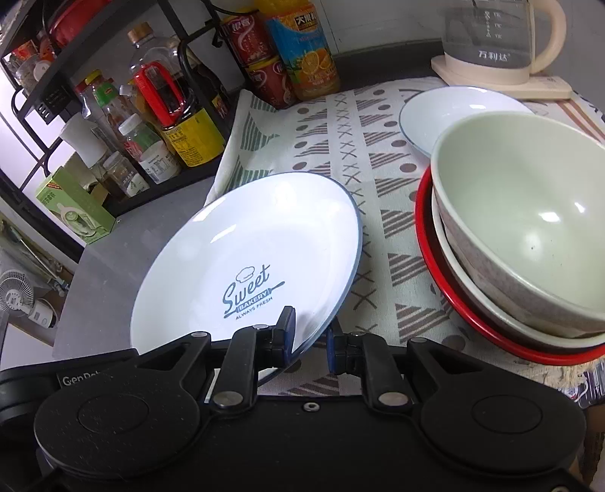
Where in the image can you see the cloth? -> [340, 151]
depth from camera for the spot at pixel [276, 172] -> Looks like 32.9 centimetres.
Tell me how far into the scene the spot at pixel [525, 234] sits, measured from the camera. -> Estimated at 16.2 centimetres.
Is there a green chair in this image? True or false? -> false
